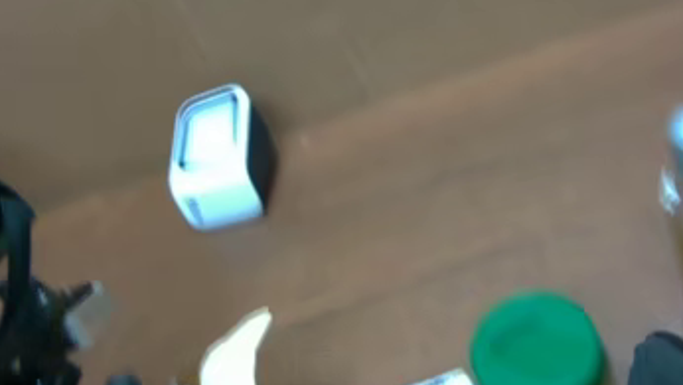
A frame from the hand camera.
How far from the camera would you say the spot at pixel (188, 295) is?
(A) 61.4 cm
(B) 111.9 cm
(A)
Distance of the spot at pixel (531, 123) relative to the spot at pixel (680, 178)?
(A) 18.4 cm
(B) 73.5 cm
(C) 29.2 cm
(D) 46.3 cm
(C)
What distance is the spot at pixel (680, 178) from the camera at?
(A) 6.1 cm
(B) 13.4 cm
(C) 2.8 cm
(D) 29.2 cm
(D)
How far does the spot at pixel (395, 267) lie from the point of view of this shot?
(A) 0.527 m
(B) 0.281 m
(A)
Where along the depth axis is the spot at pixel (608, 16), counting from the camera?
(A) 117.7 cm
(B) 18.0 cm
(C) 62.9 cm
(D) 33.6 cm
(C)
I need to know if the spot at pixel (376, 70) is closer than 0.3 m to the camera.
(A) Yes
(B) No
(B)
